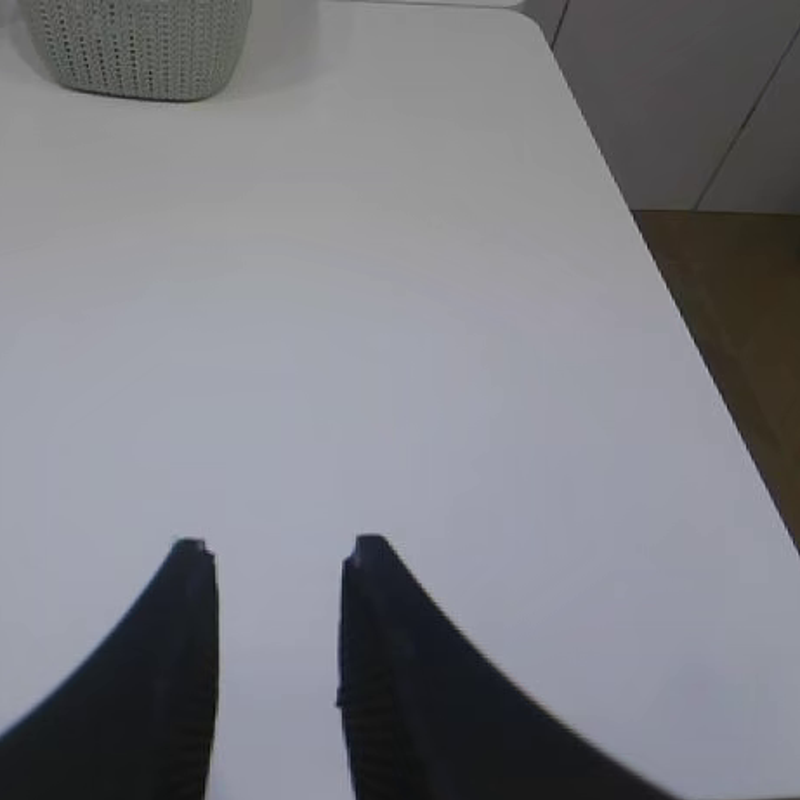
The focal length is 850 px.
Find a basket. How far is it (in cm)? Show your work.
Position in the image: (167, 51)
Opposite edges: (37, 50), (240, 50)
Span in pixels = 240 - 37 = 203 px
Real span ≈ 13.0 cm
Distance = focal length × real span / span in pixels = 850 × 13.0 / 203 = 54.4 cm
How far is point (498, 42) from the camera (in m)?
0.659
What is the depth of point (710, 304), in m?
1.488
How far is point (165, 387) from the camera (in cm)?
42.0
